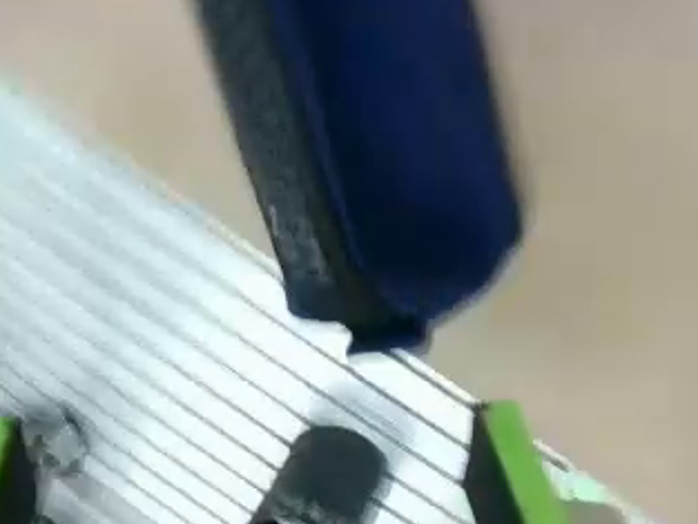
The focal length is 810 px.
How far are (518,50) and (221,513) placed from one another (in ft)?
1.64

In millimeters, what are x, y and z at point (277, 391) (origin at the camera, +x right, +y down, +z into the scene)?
(-50, 93, 572)

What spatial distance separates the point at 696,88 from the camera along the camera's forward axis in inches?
10.22

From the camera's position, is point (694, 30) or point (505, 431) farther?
point (694, 30)

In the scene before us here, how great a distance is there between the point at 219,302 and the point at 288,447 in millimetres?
126

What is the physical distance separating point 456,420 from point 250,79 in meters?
0.37

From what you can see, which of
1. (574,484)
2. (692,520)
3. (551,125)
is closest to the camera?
(551,125)

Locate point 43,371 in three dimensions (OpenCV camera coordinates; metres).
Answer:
(-0.256, 0.095, 0.644)

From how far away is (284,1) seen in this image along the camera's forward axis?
209 millimetres

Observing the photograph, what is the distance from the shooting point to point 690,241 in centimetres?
28.4

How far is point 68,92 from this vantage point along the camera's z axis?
34.0 centimetres

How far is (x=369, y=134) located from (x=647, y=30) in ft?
0.34

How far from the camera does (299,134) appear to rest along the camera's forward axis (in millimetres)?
222

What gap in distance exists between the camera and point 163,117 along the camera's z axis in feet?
1.08

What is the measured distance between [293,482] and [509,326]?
0.26 meters

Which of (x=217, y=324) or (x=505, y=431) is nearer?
(x=505, y=431)

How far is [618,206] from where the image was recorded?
28.8 cm

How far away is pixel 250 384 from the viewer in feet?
1.89

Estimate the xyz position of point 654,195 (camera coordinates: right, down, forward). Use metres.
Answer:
(0.113, -0.023, 0.282)

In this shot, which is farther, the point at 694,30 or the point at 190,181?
the point at 190,181

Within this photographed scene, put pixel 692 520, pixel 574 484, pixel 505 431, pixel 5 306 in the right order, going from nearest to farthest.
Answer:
pixel 505 431 → pixel 692 520 → pixel 574 484 → pixel 5 306

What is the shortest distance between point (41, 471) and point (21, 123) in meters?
0.31

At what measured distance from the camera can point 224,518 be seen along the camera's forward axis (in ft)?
2.13
